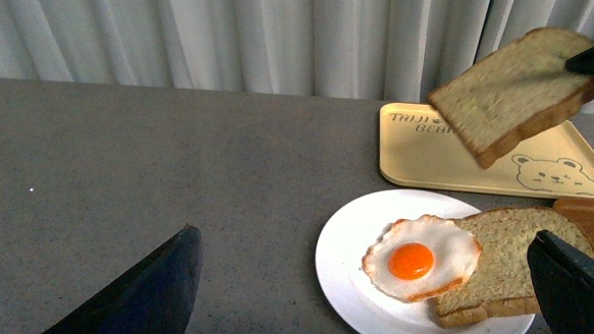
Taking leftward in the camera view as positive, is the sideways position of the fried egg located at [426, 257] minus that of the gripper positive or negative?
Negative.
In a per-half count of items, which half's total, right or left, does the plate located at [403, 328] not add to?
Left.
